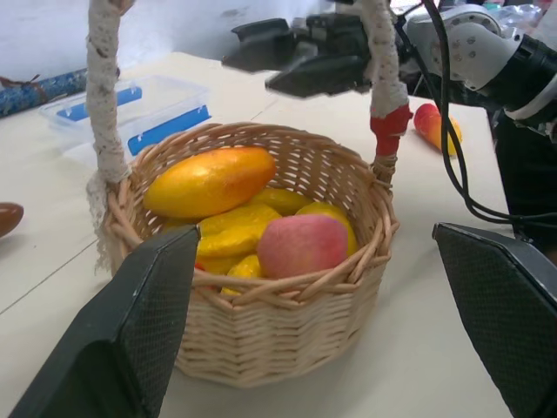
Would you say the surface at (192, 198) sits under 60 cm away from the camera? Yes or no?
yes
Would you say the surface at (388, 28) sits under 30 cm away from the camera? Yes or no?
yes
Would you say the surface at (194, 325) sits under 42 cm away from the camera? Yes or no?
yes
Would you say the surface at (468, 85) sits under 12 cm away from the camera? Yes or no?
no
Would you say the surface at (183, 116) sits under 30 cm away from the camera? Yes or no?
no
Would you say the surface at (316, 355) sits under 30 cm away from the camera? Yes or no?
yes
